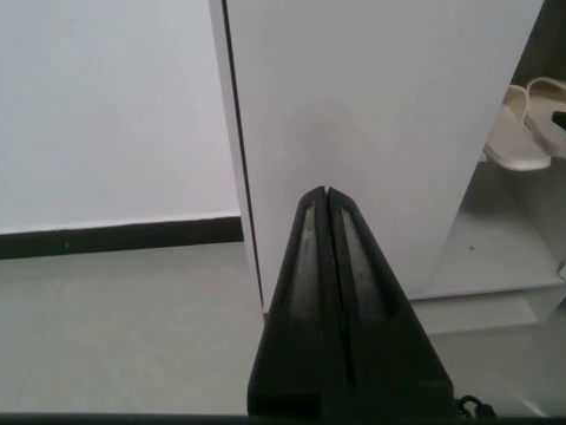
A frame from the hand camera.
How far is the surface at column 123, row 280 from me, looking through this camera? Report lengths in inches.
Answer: 28.1 in
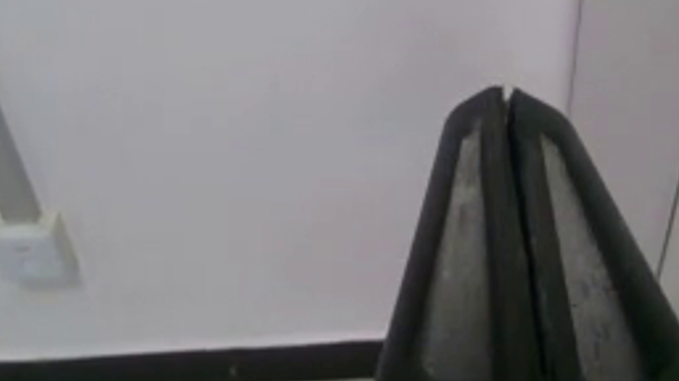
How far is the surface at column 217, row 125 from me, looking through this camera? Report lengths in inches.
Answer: 32.6 in
